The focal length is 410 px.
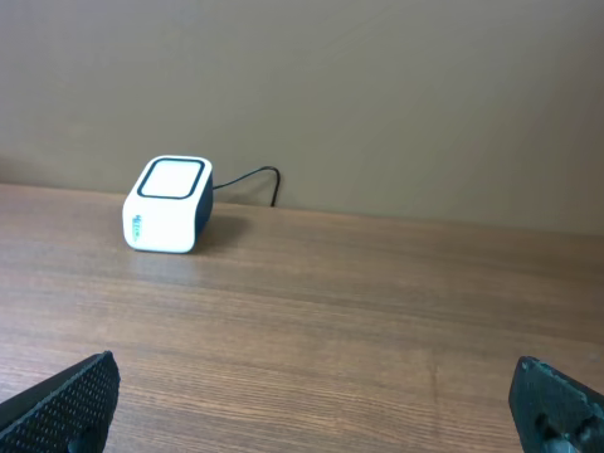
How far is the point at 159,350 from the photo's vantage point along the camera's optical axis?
1.168 ft

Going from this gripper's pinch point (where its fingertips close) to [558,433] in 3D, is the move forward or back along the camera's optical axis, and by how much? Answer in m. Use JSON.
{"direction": "back", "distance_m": 0.019}

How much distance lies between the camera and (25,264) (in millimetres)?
474

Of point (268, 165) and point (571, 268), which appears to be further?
point (268, 165)

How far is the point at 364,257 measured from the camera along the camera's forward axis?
1.673 ft

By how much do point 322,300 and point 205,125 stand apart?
33.4 cm

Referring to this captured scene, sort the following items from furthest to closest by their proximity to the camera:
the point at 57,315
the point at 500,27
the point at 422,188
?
the point at 422,188
the point at 500,27
the point at 57,315

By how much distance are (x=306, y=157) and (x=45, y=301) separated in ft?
1.216

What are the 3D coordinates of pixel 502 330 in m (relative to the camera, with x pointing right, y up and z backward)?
(0.195, -0.101, -0.389)

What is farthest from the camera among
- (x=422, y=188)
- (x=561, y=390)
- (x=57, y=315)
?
(x=422, y=188)

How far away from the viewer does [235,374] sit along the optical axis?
33.4 cm

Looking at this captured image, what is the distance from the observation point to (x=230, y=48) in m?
0.554

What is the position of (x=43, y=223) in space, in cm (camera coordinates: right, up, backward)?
(-35.6, 0.4, -57.0)

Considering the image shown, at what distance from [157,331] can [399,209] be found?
389 millimetres

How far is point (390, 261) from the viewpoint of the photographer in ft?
1.647

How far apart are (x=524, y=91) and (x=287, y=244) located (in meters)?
0.366

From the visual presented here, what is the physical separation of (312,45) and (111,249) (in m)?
0.366

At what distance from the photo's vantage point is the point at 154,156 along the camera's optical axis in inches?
25.39

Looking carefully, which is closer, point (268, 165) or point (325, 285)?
point (325, 285)

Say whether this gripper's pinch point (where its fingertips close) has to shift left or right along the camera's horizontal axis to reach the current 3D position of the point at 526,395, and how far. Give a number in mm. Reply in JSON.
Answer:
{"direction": "right", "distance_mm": 46}

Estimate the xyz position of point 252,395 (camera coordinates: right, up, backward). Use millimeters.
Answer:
(-38, -130, -315)

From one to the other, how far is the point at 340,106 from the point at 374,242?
0.194 metres

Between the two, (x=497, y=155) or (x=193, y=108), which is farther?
(x=193, y=108)

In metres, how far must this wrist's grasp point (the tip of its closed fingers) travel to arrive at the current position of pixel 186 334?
0.308

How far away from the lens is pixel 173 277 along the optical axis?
0.459 m

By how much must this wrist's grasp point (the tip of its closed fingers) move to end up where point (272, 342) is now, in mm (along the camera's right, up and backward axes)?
(-29, -70, -273)

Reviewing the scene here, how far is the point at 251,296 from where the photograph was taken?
43.1 cm
